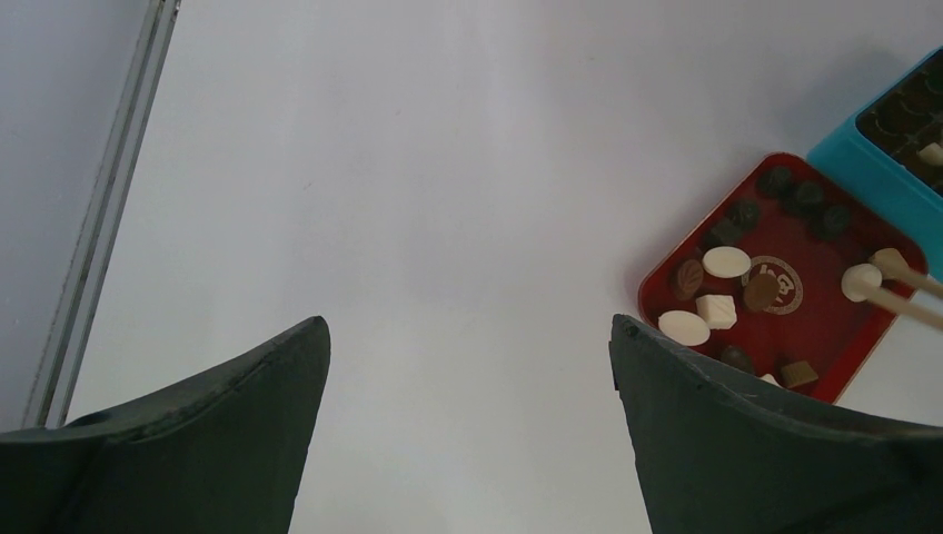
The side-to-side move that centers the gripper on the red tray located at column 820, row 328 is two hundred ninety-eight millimetres right.
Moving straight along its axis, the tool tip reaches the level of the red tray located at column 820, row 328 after one hundred thirty-six millimetres.
